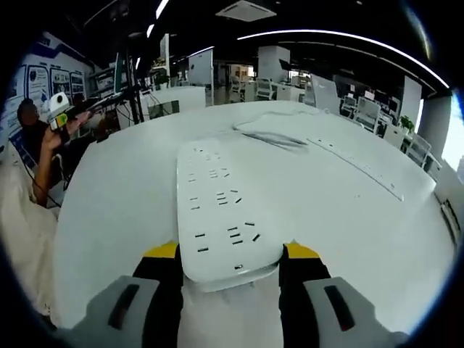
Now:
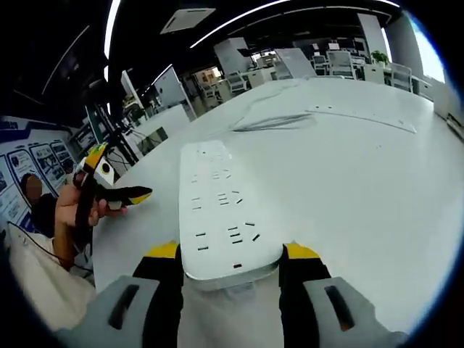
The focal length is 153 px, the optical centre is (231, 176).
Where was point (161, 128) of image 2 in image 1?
[176, 101]
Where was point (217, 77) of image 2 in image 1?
[249, 77]
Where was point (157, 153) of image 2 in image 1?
[162, 122]
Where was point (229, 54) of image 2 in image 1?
[270, 60]
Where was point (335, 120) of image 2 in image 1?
[329, 158]
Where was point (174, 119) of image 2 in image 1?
[192, 98]
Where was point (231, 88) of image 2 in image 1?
[257, 92]
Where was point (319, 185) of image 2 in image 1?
[282, 204]
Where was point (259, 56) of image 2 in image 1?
[296, 74]
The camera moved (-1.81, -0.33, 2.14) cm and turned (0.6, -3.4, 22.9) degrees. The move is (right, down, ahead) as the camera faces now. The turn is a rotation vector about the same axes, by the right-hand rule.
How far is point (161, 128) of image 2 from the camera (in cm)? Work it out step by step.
Match in image 1: (176, 101)
Lens distortion: too large to triangulate
Depth by eye: about 171.7 cm
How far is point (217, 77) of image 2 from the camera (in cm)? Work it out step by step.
Match in image 1: (249, 77)
Lens distortion: too large to triangulate
Depth by eye: about 498.0 cm
